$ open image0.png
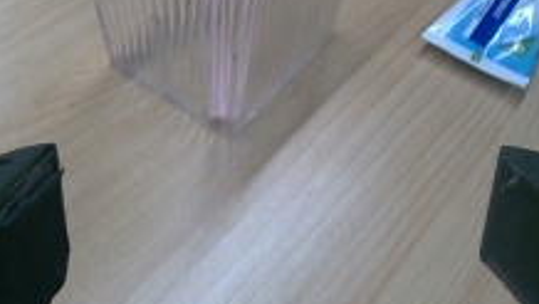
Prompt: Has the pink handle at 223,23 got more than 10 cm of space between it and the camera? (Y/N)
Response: Y.

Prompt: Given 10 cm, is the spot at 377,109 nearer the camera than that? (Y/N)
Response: N.

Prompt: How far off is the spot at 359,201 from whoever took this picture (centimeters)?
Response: That's 23.8 cm.

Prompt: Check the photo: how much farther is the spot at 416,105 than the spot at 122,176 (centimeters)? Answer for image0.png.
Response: The gap is 4.4 cm.

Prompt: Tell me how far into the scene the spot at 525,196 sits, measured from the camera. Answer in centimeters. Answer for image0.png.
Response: Maybe 8.9 cm.

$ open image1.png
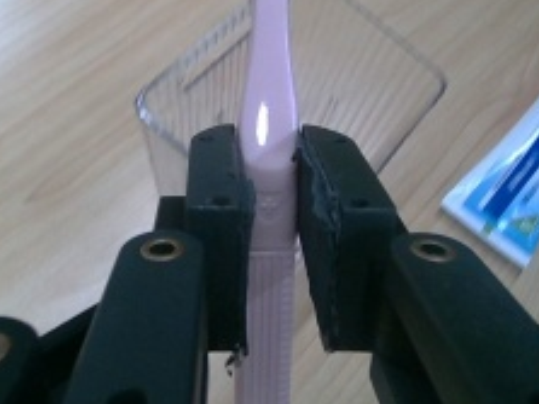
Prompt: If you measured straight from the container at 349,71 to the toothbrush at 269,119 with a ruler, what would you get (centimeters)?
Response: Estimated: 18.4 cm.

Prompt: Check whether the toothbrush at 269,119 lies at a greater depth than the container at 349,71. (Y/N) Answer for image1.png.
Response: N.

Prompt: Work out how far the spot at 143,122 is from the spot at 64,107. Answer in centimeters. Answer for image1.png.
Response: Approximately 15.0 cm.

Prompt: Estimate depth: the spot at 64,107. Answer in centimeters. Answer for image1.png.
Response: The depth is 32.0 cm.

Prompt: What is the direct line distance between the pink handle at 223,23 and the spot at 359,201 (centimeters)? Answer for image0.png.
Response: roughly 9.8 cm

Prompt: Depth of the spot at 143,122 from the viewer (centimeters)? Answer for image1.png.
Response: 19.7 cm from the camera.

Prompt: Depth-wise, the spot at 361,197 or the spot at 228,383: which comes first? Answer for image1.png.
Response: That's the spot at 361,197.

